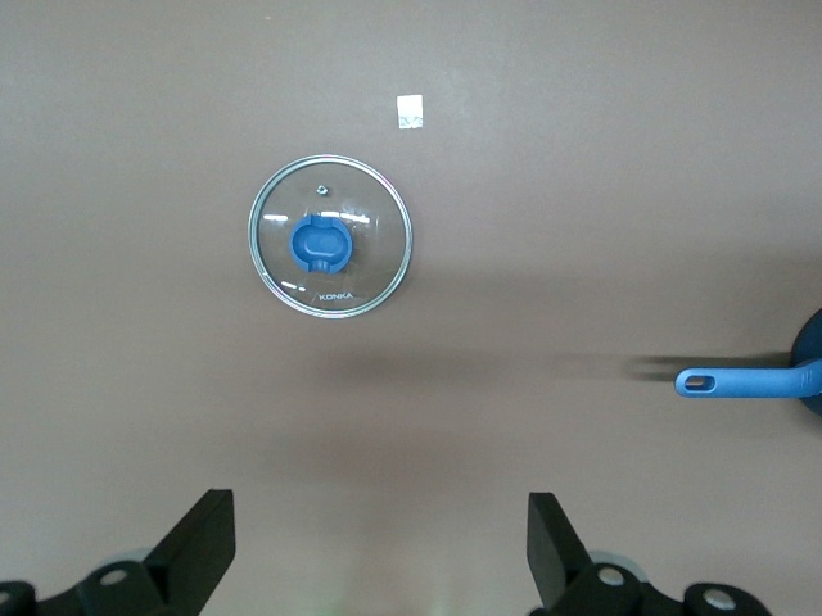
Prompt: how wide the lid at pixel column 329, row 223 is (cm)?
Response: about 17.1 cm

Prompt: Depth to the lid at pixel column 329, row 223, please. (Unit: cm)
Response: about 48.8 cm

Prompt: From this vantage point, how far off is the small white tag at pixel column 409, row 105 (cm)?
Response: about 49.5 cm

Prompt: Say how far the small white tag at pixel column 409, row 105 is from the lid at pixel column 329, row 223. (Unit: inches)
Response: about 5.6 in

